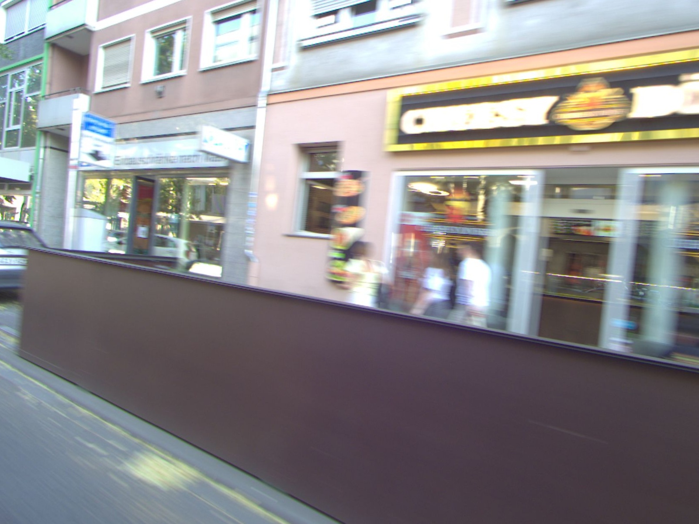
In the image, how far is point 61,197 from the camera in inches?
613

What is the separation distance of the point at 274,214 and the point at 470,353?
494cm

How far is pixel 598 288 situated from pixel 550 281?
1.15m

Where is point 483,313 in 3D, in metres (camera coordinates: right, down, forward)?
(1.89, 0.70, 5.92)

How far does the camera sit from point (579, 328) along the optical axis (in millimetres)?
7746

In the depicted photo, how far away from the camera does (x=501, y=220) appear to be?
6400mm

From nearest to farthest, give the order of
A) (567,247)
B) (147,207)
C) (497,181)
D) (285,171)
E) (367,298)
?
(367,298)
(497,181)
(285,171)
(567,247)
(147,207)

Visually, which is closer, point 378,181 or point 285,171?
point 378,181

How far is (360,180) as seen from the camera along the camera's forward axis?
24.9ft

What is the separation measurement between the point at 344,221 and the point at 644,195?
21.5 feet

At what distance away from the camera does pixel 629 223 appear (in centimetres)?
532

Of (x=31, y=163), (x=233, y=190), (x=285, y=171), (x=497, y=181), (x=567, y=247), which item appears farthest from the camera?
(x=31, y=163)

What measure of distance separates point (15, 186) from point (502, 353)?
1801 cm

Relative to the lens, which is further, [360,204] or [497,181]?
[360,204]

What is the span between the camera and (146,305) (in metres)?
3.69

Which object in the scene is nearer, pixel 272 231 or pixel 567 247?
pixel 272 231

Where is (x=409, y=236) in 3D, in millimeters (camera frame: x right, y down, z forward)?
(1013, -411, 7204)

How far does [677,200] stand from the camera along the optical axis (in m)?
5.18

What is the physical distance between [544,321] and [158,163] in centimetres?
958

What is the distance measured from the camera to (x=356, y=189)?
7.69 meters

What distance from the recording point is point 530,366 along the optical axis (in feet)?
19.3

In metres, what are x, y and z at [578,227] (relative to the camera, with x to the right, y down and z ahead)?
(4.58, -0.66, 8.35)

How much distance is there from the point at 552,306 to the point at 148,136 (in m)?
10.5
